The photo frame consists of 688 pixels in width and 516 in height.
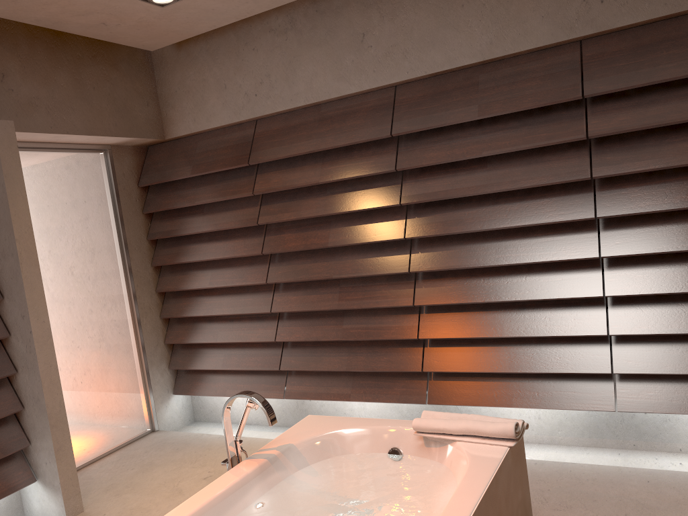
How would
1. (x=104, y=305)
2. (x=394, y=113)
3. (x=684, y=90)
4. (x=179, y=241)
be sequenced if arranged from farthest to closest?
(x=179, y=241) > (x=104, y=305) > (x=394, y=113) > (x=684, y=90)

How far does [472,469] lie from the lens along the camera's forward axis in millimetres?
1833

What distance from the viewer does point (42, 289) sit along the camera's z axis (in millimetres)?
2968

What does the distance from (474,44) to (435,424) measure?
6.41 ft

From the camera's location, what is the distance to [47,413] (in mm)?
2935

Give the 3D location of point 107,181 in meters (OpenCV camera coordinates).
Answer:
(-1.59, -0.51, 4.02)

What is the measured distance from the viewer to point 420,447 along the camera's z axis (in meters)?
2.18

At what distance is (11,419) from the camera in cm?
303

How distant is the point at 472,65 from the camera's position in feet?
10.2

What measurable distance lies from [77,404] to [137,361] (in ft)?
1.71

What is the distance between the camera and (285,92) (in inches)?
142

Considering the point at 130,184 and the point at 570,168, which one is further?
the point at 130,184

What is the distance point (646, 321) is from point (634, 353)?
174mm

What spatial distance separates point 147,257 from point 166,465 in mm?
1462

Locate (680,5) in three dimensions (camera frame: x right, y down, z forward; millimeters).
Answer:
(1472, -1105, 2609)

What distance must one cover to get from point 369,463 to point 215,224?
2.22 metres

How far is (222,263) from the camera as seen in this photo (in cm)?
404

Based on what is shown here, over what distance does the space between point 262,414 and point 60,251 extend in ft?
5.63

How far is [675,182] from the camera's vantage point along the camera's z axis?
2.70 metres

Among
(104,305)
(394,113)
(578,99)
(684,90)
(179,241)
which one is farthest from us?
(179,241)

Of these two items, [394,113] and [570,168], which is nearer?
[570,168]

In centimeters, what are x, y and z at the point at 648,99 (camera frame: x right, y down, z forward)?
(138, -72, 271)

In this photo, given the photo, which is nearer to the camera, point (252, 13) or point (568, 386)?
point (568, 386)
